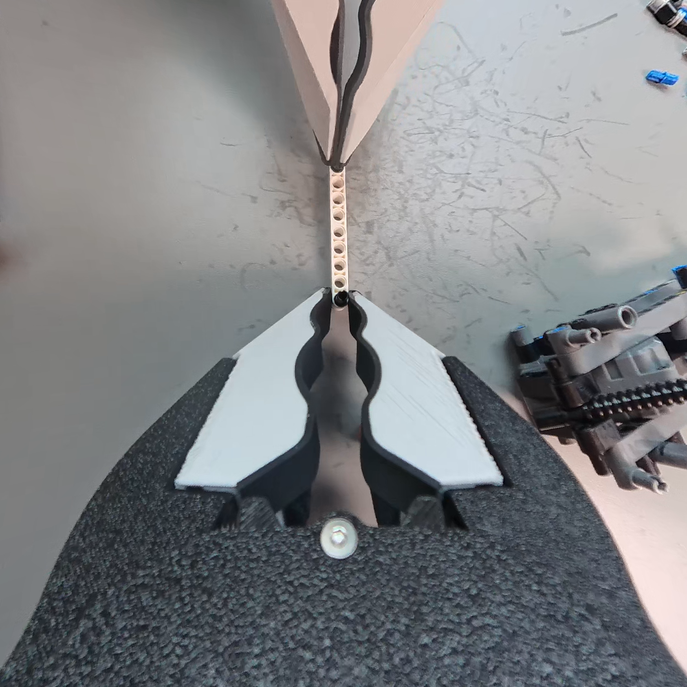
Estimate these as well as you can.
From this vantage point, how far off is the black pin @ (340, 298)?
153 mm
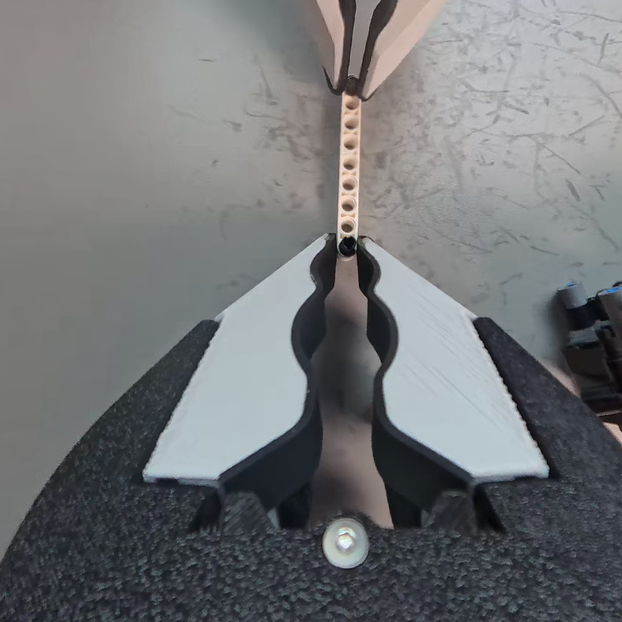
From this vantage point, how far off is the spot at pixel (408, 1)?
109 mm
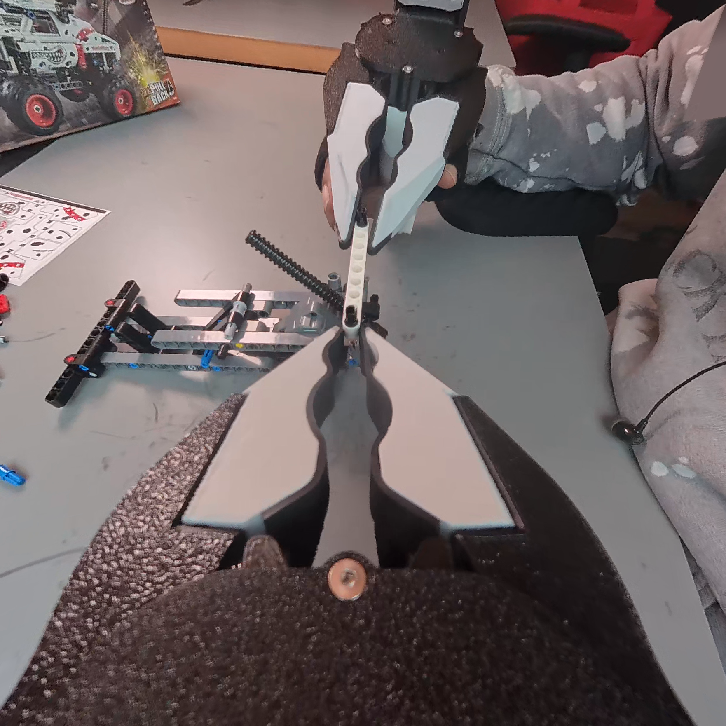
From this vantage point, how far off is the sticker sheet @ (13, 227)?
286 mm
